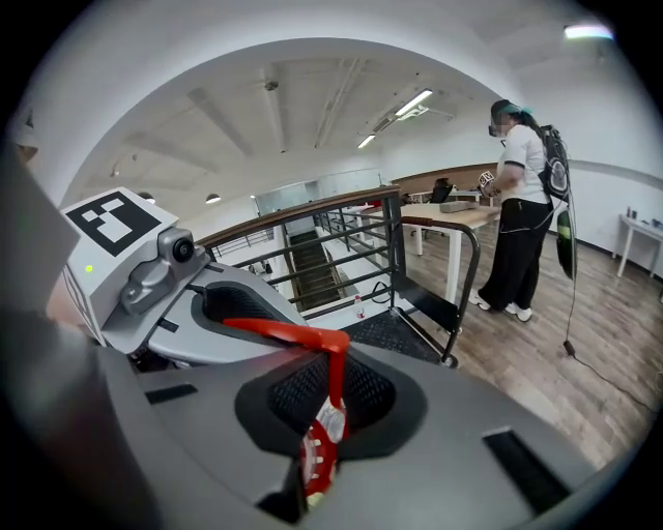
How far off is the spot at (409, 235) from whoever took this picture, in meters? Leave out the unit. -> 3.25
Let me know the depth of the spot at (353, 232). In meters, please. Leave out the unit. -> 1.01
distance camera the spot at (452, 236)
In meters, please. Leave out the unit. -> 0.84
